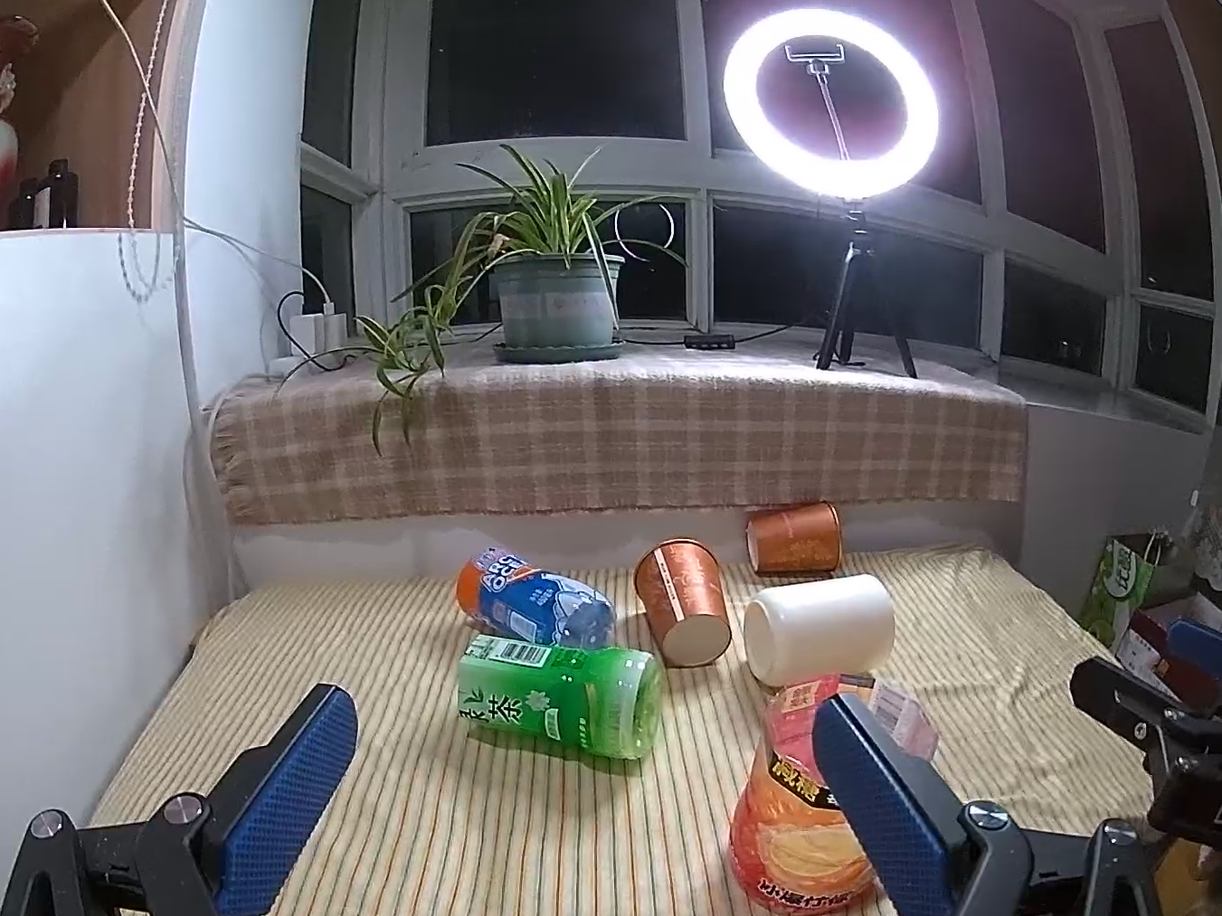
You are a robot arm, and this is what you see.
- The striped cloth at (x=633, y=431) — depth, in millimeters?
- 514 millimeters or so.
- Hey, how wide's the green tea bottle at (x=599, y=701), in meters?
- I'd say 0.055 meters.
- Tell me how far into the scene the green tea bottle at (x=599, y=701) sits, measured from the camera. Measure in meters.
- It's about 0.301 meters away.
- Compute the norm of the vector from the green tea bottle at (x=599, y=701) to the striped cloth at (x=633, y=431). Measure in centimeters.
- approx 28.9 centimeters
